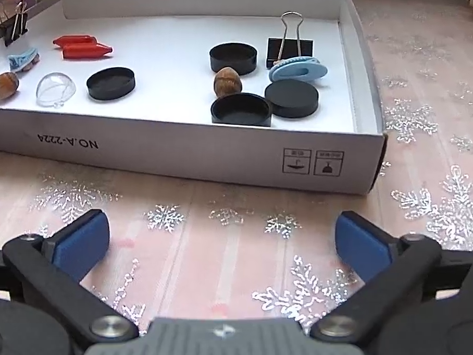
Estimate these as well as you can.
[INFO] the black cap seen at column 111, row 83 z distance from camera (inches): 10
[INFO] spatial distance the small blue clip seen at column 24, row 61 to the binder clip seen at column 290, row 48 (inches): 8
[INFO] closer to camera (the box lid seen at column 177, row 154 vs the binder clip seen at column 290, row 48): box lid
